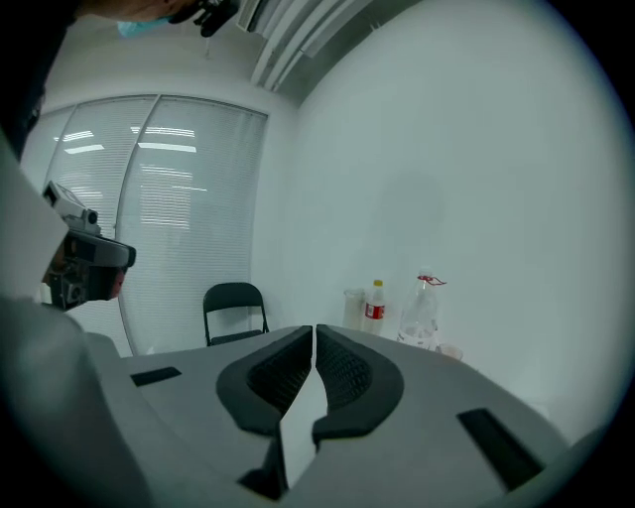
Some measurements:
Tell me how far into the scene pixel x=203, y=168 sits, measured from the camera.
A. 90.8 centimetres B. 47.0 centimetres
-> A
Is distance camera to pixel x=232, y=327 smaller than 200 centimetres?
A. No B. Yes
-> B
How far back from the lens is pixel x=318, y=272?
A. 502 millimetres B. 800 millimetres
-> B
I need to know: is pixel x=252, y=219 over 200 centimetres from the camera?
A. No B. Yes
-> A
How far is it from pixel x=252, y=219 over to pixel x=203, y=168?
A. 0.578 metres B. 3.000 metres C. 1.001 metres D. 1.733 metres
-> A
